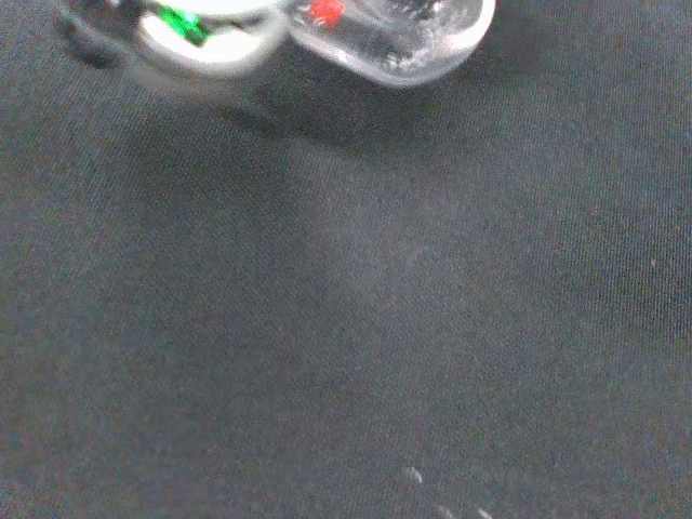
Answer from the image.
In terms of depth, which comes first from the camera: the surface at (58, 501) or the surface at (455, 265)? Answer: surface at (58, 501)
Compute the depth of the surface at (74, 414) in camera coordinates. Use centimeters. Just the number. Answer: 11.0
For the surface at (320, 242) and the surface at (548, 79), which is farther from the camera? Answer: surface at (548, 79)
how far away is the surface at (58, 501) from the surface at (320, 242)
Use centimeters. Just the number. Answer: 6.3
